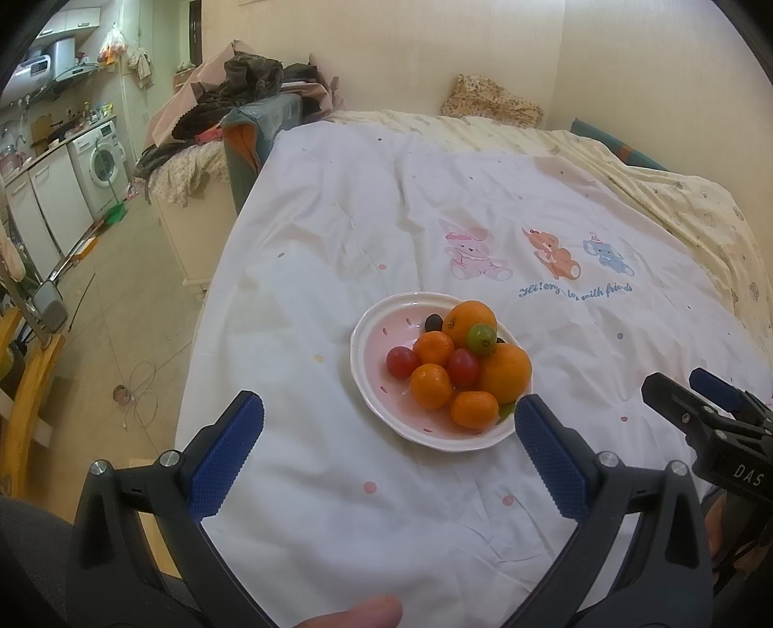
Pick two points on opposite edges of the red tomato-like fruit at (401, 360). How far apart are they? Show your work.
Physical size: about 3.1 cm
Edges: (390, 374), (411, 350)
Size in the image = sqrt((411 - 390)^2 + (374 - 350)^2) = 32 px
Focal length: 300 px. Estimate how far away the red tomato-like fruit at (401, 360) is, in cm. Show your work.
Depth = focal length * physical size / size in the image = 300 * 3.1 / 32 = 29.1 cm
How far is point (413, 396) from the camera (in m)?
0.262
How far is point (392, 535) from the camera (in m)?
0.181
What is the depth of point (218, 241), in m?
0.767
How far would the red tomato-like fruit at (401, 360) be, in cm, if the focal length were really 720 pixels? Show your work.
Depth = focal length * physical size / size in the image = 720 * 3.1 / 32 = 69.8 cm
